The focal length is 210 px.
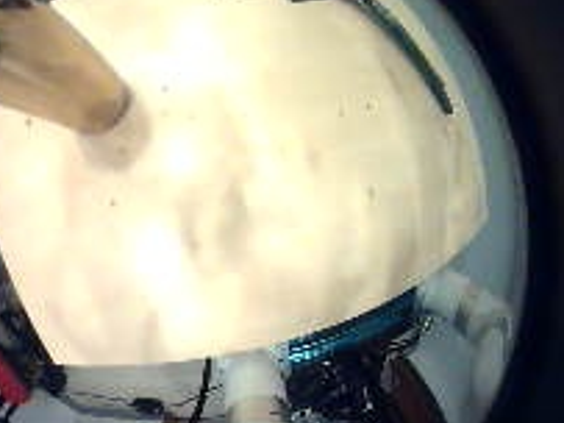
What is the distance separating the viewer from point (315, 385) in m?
0.435

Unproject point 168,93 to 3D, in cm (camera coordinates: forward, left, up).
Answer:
(23.4, 12.6, 16.4)

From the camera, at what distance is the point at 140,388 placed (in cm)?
88.0

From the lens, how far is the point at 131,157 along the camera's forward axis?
221 mm

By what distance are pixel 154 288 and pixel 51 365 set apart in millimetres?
1632

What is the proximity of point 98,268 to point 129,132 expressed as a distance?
0.210m

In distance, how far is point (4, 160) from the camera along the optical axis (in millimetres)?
129

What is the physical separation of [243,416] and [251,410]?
13 mm

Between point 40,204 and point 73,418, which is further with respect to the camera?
point 73,418

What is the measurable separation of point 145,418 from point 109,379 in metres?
0.445

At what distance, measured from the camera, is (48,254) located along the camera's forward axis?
0.174 meters

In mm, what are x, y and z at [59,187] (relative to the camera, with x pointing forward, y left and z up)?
(180, 302, 51)

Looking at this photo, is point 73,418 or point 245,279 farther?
point 73,418

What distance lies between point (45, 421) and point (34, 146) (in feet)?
6.513

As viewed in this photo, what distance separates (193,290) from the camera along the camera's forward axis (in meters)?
0.262

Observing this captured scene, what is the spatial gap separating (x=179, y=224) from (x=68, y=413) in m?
2.012

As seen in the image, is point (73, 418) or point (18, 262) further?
point (73, 418)

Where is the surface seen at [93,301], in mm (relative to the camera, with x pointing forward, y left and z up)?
(207, 273, -144)

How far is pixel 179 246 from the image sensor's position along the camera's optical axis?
0.251 metres

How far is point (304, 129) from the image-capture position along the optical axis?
0.297 metres

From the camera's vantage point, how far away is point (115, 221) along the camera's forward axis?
0.217 meters
